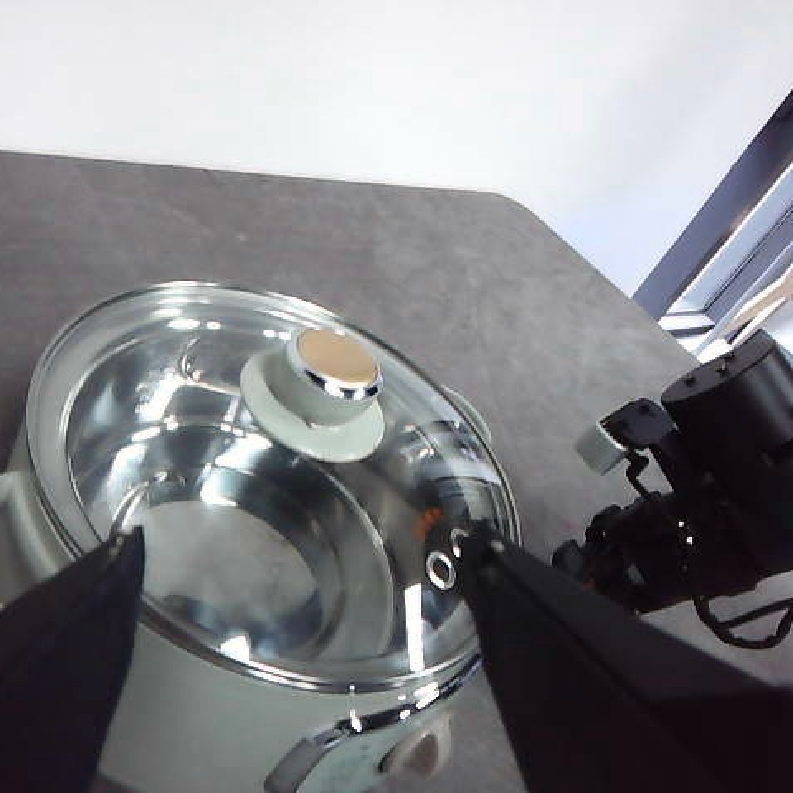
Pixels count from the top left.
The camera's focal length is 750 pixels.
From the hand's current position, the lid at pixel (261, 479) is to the left.
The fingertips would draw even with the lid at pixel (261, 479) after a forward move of 0.29 m.
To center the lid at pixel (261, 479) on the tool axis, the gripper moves 0.03 m to the left and 0.13 m down.
